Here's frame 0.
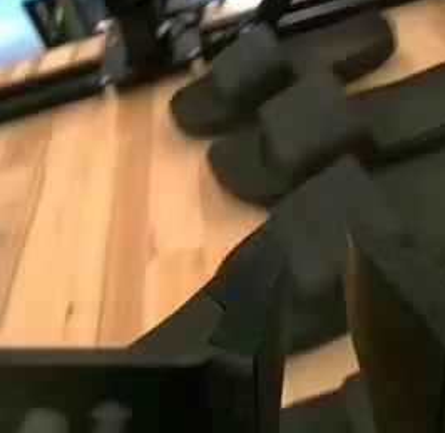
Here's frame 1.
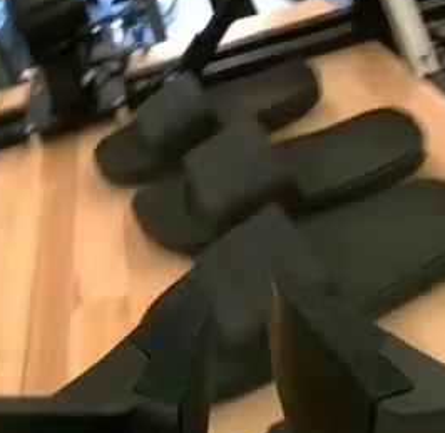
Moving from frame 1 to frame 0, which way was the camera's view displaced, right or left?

left

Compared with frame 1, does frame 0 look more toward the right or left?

left

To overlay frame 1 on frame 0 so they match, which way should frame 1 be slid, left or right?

right

